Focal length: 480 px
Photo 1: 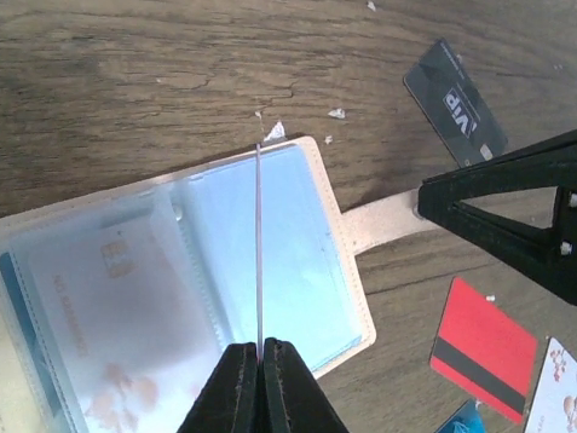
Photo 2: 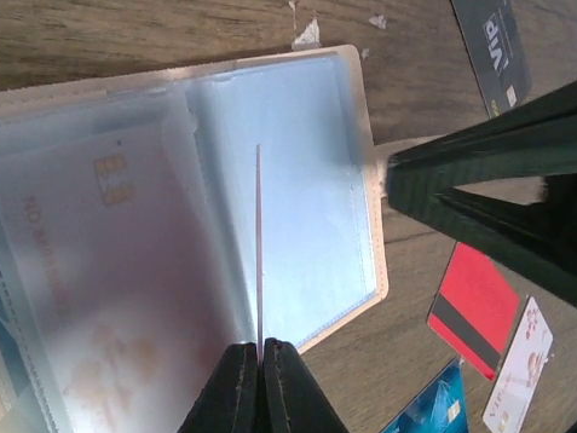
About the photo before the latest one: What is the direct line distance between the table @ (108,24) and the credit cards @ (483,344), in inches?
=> The distance of the table @ (108,24) from the credit cards @ (483,344) is about 10.2 inches.
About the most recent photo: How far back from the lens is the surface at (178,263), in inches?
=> Seen from the camera, the surface at (178,263) lies at a depth of 5.2 inches.
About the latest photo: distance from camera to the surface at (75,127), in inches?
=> Relative to the camera, the surface at (75,127) sits at a depth of 4.3 inches.
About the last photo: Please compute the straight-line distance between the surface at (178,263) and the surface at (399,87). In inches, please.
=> Between the surface at (178,263) and the surface at (399,87), the distance is 5.1 inches.
